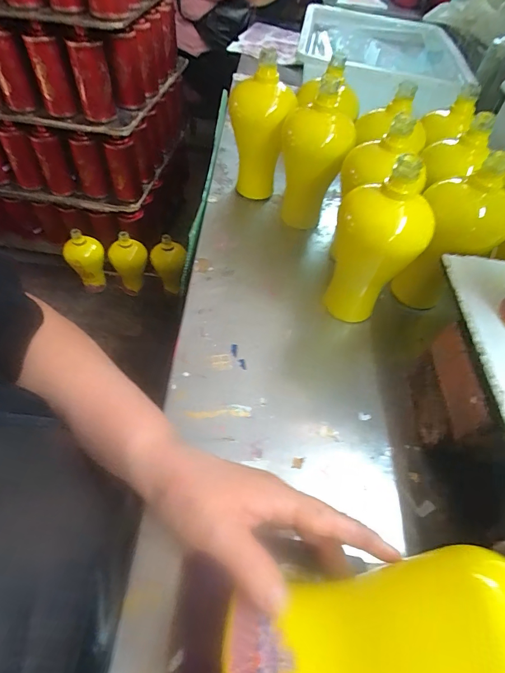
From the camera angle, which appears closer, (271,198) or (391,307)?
(391,307)

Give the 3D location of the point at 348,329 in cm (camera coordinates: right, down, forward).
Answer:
(13.3, -1.0, 51.6)

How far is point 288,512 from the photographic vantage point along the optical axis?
0.776 ft

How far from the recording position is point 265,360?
18.38 inches

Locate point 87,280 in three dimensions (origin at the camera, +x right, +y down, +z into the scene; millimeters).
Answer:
(-524, -179, 1181)

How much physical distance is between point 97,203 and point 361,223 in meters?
0.998

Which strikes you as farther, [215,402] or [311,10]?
[311,10]

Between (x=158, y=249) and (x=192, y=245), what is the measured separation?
57.4 cm

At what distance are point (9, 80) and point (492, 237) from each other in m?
1.119

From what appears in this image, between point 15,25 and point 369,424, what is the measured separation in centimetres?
108.9

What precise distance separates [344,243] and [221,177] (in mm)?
367

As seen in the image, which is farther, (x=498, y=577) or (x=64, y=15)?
(x=64, y=15)

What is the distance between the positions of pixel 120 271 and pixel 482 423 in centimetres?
106.5

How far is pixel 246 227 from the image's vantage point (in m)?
0.663

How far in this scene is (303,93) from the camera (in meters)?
0.615

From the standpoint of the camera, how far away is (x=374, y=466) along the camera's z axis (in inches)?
15.46

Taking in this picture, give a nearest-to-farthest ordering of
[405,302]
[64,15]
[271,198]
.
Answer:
[405,302], [271,198], [64,15]

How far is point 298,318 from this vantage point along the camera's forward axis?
1.705 ft

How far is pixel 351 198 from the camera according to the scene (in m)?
0.437

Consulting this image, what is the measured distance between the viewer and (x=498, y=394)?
31.8 cm

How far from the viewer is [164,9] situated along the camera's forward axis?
1.008 metres

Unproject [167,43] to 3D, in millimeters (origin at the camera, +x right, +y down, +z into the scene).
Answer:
(-253, -870, 1102)

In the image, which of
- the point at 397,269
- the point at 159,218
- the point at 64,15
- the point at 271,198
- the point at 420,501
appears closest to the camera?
the point at 420,501
